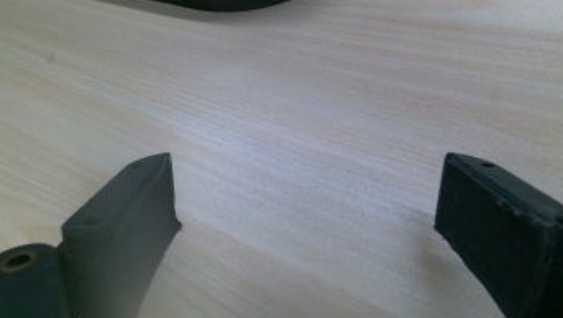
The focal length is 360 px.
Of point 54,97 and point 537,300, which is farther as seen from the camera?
point 54,97

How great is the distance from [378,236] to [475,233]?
4.6 cm

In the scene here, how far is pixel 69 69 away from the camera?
0.19 m

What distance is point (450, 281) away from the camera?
0.380 ft

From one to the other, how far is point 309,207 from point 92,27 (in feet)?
0.54

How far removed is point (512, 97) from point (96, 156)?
176 millimetres

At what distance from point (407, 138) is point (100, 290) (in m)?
0.11

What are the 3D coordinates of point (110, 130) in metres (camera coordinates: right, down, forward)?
(-0.081, -0.014, 0.168)

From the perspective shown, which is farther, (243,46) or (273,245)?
(243,46)

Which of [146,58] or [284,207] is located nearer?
[284,207]

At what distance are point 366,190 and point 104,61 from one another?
0.15 meters

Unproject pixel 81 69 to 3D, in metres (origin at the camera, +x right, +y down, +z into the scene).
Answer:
(-0.108, -0.048, 0.187)

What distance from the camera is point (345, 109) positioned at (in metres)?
0.15

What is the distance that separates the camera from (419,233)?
12.3 cm

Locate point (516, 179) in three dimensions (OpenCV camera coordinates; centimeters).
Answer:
(5.1, 0.4, 7.8)

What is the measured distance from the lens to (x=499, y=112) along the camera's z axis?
13.2 cm

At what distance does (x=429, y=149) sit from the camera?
0.13 m

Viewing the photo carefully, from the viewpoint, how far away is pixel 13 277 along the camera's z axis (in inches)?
2.25

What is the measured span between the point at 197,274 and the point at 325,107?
83mm

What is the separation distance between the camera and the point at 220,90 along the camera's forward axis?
16.2 centimetres

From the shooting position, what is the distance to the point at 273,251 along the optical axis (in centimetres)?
13.1

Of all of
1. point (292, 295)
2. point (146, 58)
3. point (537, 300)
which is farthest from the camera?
point (146, 58)

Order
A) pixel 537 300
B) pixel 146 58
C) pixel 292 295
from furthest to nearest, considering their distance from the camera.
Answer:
pixel 146 58 → pixel 292 295 → pixel 537 300
